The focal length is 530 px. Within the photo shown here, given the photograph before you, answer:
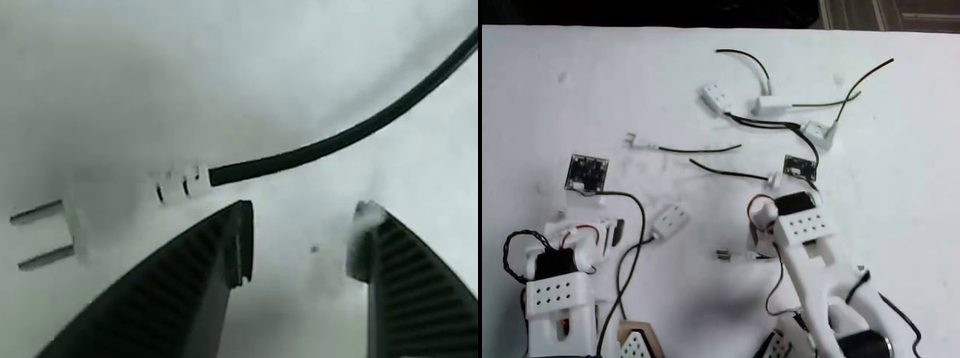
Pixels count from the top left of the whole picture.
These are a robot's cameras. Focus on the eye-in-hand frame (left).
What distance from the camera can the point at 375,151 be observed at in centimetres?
14.0

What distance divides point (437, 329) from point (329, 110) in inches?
2.51

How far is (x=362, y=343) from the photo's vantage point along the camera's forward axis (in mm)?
177

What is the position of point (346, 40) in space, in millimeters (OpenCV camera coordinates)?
(26, -34, 125)

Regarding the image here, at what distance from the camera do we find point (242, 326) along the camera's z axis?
0.581 ft

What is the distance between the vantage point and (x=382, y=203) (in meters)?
0.148

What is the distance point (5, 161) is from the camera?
5.95 inches

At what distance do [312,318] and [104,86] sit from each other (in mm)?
97

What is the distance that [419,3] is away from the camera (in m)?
0.119

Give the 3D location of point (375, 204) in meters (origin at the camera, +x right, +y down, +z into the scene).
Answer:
(0.037, 0.007, 0.143)

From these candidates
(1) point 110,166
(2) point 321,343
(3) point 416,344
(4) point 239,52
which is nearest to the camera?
(3) point 416,344

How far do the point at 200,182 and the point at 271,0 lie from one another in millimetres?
54

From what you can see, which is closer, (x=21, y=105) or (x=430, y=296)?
(x=430, y=296)

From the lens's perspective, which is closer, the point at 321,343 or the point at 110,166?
the point at 110,166

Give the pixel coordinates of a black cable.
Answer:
(432, 82)

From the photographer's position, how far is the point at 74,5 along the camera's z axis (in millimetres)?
127

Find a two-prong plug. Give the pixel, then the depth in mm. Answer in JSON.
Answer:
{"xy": [116, 206], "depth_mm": 156}

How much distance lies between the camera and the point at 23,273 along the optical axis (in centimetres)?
17.2

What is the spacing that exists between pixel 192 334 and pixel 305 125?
65 millimetres
